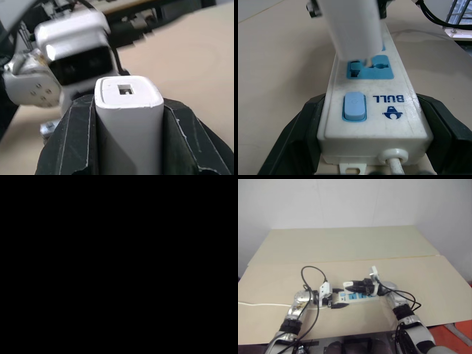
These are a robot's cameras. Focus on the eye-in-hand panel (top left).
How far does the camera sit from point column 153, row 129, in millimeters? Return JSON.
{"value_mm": 76}
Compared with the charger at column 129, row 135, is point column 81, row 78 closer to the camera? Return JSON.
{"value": false}
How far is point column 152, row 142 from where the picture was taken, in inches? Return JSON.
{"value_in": 3.1}
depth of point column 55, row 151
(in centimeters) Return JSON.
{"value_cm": 6.2}
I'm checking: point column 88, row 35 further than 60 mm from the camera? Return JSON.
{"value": true}
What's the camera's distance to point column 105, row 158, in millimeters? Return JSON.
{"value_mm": 79}
